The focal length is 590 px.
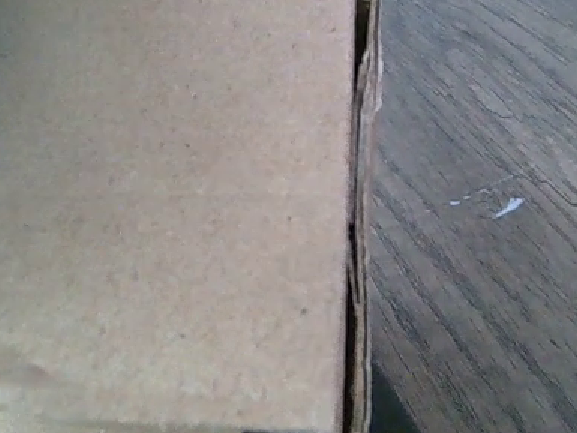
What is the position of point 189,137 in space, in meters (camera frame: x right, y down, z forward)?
(-0.011, -0.009, 0.064)

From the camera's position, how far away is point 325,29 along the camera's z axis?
7.1 centimetres

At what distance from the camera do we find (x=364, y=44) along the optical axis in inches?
2.87

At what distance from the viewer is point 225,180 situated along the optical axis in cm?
6.1

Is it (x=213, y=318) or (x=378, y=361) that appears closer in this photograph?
(x=213, y=318)

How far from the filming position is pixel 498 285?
171 millimetres

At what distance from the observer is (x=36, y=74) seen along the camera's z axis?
2.74 inches

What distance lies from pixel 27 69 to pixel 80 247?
0.085 ft

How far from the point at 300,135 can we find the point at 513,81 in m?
0.186

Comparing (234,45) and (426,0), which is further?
(426,0)

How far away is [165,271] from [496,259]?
0.467 ft

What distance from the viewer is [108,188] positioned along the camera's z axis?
0.202ft

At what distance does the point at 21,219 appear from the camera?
0.198 ft

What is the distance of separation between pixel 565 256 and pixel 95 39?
15.1 cm

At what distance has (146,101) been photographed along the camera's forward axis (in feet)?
0.219

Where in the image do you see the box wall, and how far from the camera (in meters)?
(98,201), 0.061 meters

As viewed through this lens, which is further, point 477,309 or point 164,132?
point 477,309

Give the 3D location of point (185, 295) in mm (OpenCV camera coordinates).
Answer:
(-9, 7, 55)
